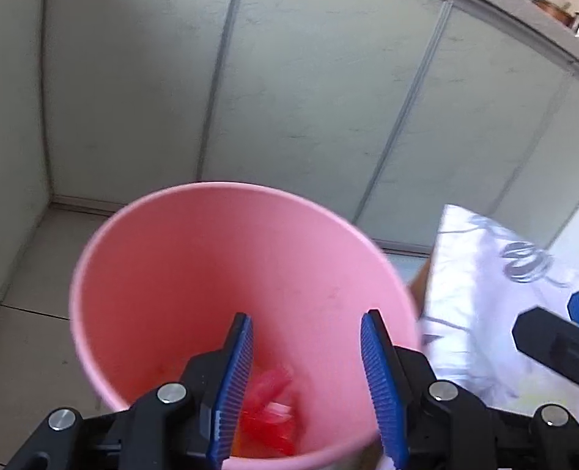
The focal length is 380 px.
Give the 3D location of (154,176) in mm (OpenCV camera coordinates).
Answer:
(-307, -132, 810)

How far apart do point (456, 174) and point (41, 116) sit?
0.990 m

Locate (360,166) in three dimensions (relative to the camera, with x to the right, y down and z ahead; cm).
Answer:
(16.2, -15.6, 84.4)

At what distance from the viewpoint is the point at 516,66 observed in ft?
2.226

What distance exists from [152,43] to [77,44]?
15.9 cm

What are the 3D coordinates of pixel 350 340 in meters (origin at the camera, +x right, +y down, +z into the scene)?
(0.051, 0.091, 0.310)

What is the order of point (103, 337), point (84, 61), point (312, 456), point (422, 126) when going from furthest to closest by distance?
point (422, 126) > point (84, 61) > point (103, 337) > point (312, 456)

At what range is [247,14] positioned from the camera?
1.953ft

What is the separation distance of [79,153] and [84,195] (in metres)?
0.121

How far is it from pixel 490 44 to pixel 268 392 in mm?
778

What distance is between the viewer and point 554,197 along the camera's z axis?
0.959 metres

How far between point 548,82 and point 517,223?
470mm

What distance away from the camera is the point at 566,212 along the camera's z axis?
101.0 cm

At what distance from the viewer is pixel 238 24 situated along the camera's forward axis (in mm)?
606

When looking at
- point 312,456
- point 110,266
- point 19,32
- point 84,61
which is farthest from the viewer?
point 84,61

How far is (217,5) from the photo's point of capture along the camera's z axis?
57.7 centimetres

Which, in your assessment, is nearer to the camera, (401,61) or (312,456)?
(312,456)

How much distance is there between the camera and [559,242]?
1074 millimetres

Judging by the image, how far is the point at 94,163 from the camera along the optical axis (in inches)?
30.24

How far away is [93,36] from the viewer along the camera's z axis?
0.578 meters

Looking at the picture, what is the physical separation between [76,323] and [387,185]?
81.1 cm

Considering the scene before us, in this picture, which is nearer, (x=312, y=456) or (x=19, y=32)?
(x=312, y=456)

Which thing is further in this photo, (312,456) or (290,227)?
(290,227)
